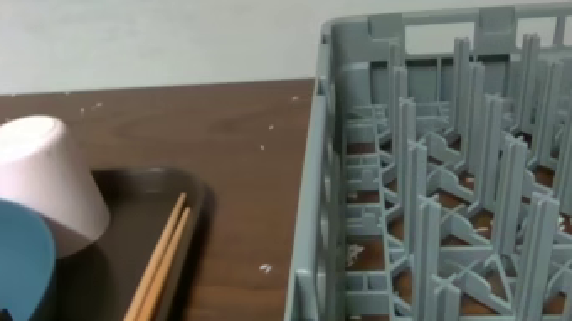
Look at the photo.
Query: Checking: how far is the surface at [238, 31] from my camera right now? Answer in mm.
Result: Looking through the camera, the surface at [238, 31] is about 600 millimeters away.
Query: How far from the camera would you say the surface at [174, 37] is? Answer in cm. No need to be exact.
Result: From the lens, the surface at [174, 37] is about 61 centimeters away.
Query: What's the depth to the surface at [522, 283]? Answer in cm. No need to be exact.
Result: The surface at [522, 283] sits 27 centimeters from the camera.
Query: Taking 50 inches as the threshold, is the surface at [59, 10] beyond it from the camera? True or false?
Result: false
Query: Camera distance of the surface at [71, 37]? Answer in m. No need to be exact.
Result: The estimated depth of the surface at [71, 37] from the camera is 0.63 meters.
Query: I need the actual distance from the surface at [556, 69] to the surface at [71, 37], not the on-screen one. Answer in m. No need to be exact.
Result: Between the surface at [556, 69] and the surface at [71, 37], the distance is 0.51 meters.
